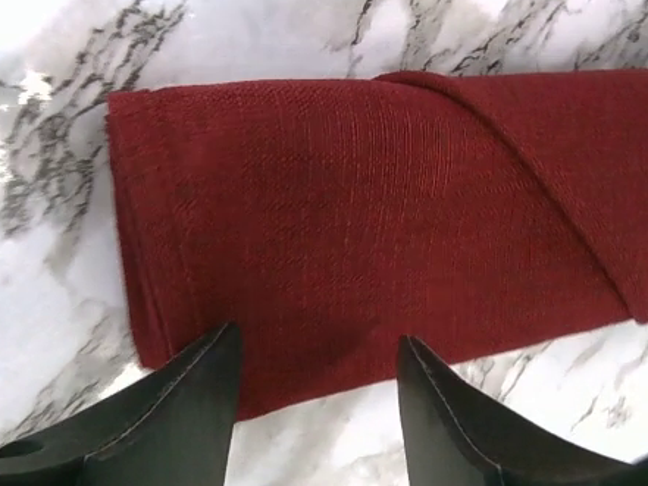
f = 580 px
What's the range from the camera to the spot at pixel [410, 336]? Reply in plain English.
Answer: It's roughly 15.4 centimetres from the lens.
What's the depth of the spot at pixel [556, 99] in this frame? Reply in plain English.
Answer: About 16.5 centimetres from the camera.
Nearer to camera: the spot at pixel [65, 30], or the spot at pixel [460, 247]? Reply in plain English.
Answer: The spot at pixel [65, 30] is closest.
Which is closest to the camera between the spot at pixel [44, 171] and the spot at pixel [540, 44]? Reply in plain English.
Answer: It's the spot at pixel [44, 171].
How long would a straight line from the spot at pixel [44, 171] to the spot at pixel [540, 44] be? Reply in plain English.
Answer: My estimate is 14.8 centimetres.
Estimate the distance between the camera and the spot at pixel [470, 128]. Reply in plain English.
Answer: About 15.6 centimetres from the camera.
